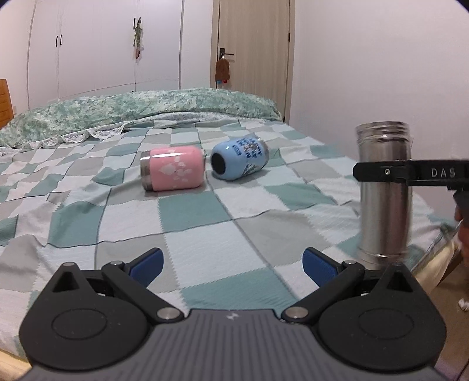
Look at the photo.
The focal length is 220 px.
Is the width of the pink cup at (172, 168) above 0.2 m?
No.
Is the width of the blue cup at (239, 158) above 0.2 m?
No.
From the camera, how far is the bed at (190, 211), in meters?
0.341 m.
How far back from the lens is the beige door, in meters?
1.891 m.
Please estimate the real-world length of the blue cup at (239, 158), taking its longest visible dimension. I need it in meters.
0.131 m.
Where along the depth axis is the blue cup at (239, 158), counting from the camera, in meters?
0.430 m.
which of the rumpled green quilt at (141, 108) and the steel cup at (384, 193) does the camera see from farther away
The rumpled green quilt.
